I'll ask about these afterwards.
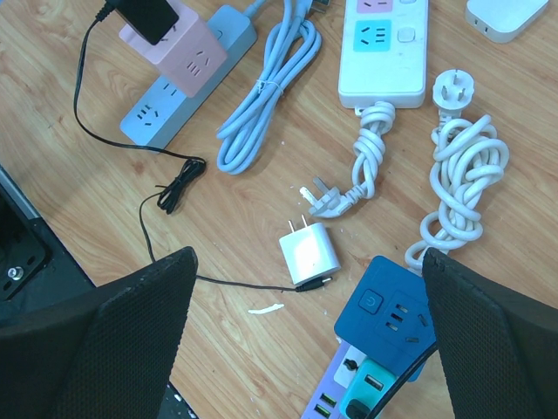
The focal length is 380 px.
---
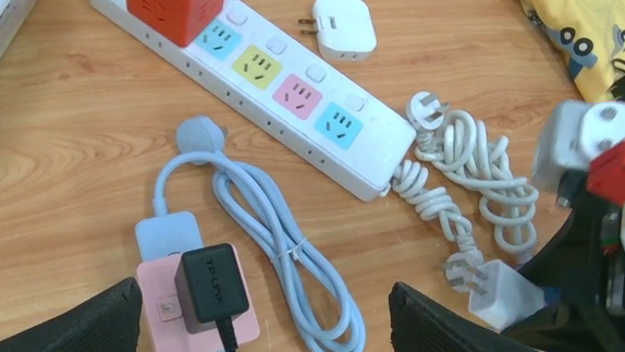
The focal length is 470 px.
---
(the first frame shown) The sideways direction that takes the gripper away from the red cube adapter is right.
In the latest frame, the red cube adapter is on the right.
